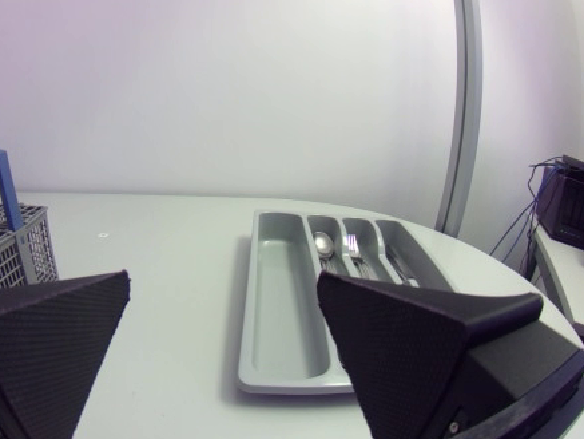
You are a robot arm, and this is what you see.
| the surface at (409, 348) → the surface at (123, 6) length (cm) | 86.9 |
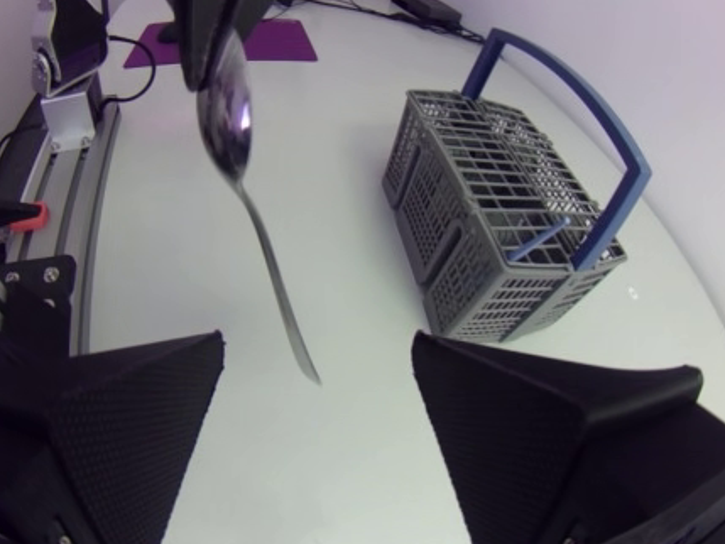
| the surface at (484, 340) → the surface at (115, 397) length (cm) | 31.4 |
